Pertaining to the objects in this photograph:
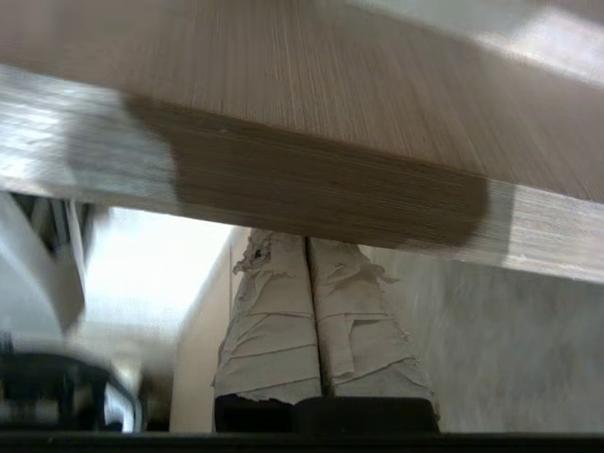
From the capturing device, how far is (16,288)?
1.629 feet

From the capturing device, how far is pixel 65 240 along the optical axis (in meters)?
0.51

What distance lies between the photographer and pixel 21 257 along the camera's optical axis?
461mm

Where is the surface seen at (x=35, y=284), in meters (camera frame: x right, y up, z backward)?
(-0.351, -0.077, -0.501)

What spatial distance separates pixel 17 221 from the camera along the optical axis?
0.43 m

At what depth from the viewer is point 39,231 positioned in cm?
46.6

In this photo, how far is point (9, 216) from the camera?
42.3 centimetres

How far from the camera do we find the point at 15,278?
481 mm

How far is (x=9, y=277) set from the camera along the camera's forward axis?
47.8cm

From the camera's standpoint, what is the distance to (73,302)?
0.59 meters
